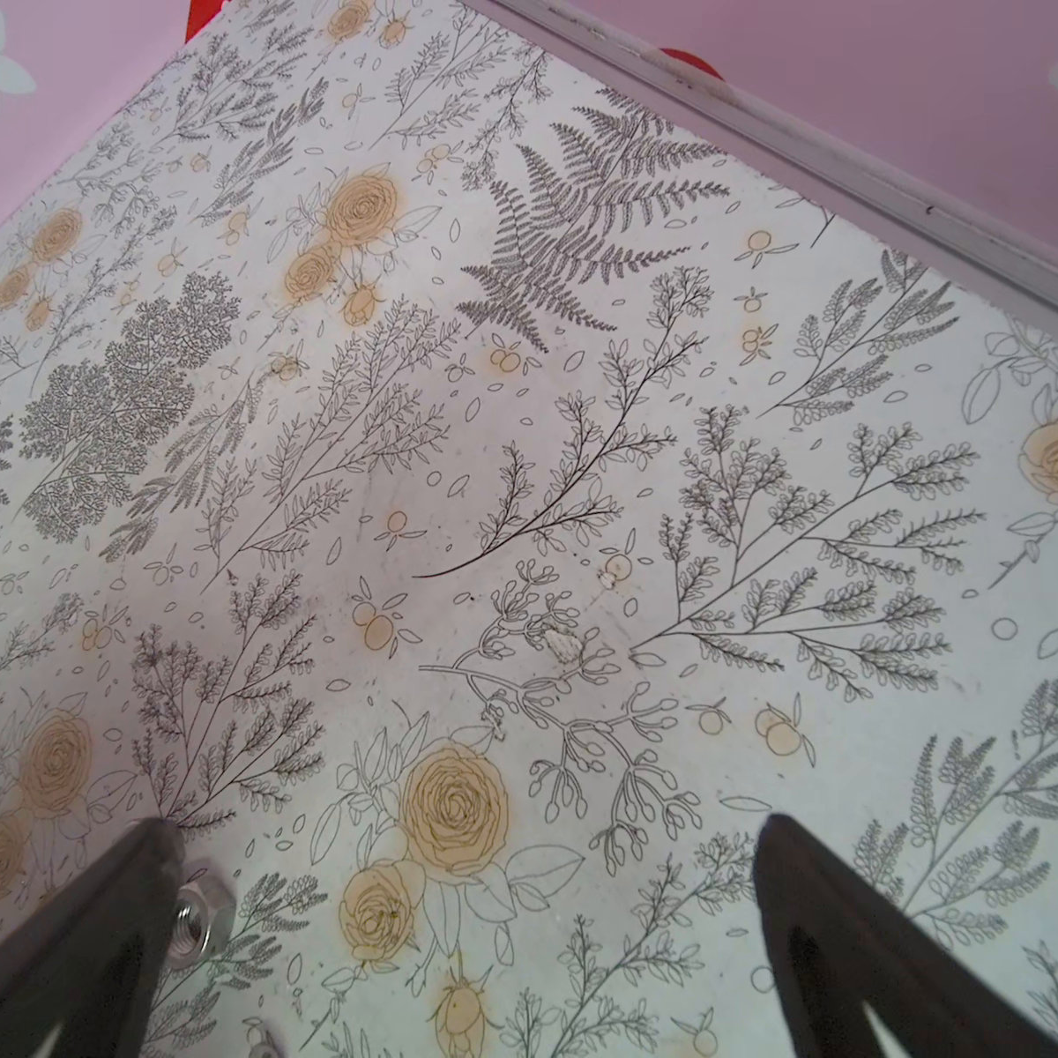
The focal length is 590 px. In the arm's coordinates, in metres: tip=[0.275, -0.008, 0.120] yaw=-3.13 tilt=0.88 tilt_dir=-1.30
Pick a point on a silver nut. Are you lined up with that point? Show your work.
Silver nut: pixel (198, 915)
Going straight down, the gripper lands at: (572, 814)
Error right in the image ≈ -0.139 m
Error up in the image ≈ -0.035 m
Image right, in the arm's axes = (cos(yaw), sin(yaw)) = (cos(-3.13), sin(-3.13)) = (-1.000, -0.012)
Image up, in the arm's axes = (-sin(yaw), cos(yaw)) = (0.012, -1.000)
Move = error right × image right + error up × image up = -0.139 × (-1.000, -0.012) + (-0.035) × (0.012, -1.000) = (0.139, 0.037) m
Target = tip + move = (0.275, -0.008) + (0.139, 0.037) = (0.414, 0.029) m
Distance to move = √(0.139² + 0.037²) = 0.144 m
Lined up (within 0.02 m)? 0.144 ≥ 0.02, so no
